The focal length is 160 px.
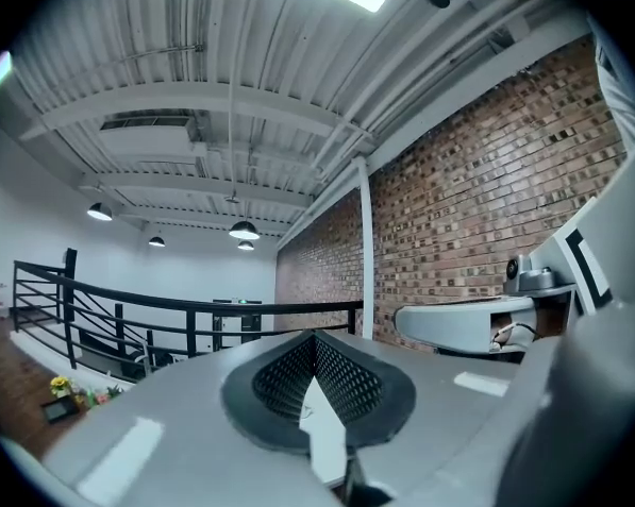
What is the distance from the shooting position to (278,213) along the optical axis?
14.720ft

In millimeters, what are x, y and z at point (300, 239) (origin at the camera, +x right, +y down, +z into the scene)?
(-430, -351, 4027)

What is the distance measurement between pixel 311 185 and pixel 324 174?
1.07 meters

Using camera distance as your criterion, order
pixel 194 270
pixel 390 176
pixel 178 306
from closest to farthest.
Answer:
pixel 178 306
pixel 390 176
pixel 194 270

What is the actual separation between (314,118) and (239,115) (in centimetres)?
94.1

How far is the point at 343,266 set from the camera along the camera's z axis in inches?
83.63

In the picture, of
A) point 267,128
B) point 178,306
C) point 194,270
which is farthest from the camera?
point 194,270

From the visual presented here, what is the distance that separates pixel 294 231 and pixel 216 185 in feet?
7.45

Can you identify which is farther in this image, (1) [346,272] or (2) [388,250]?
(1) [346,272]

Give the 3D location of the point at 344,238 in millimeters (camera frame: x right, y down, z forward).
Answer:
(361, -203, 2163)

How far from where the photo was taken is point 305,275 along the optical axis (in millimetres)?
3391

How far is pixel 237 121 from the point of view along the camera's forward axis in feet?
5.05

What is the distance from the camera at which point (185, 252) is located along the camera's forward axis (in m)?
4.85

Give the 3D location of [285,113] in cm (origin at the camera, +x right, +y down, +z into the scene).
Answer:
(-30.0, -134.7, 123.6)

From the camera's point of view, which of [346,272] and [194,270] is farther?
[194,270]

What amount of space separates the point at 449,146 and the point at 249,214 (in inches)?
187.87

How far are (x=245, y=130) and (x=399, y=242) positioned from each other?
2.28 meters

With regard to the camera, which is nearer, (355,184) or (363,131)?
(363,131)

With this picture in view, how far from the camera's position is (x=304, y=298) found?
130.72 inches

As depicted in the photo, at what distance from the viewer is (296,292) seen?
3.88 m

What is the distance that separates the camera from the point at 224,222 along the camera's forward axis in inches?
175.78

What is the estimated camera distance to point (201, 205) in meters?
3.76

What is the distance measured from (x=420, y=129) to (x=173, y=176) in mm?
3860
